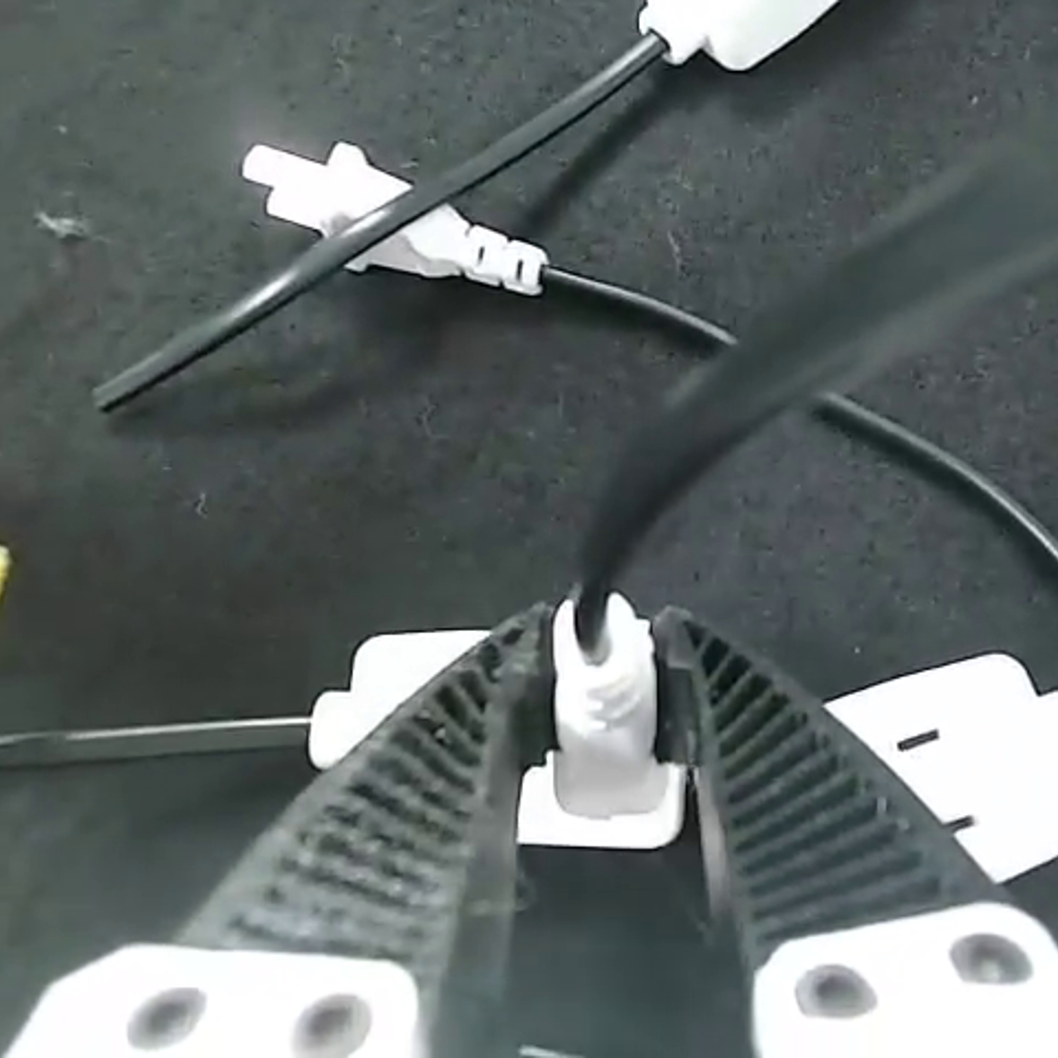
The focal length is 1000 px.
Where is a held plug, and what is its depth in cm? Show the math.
Location: (585, 708)
Endpoints: (553, 712), (656, 701)
Size in the image = √((656 - 553)² + (712 - 701)²) = 104 px
Physical size ≈ 1.3 cm
Depth = focal length × physical size / size in the image = 1000 × 1.3 / 104 = 12.5 cm
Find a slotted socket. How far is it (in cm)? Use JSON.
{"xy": [968, 761], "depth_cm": 13.7}
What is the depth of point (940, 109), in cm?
18.7
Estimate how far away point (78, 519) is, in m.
0.177
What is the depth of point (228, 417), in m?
0.181
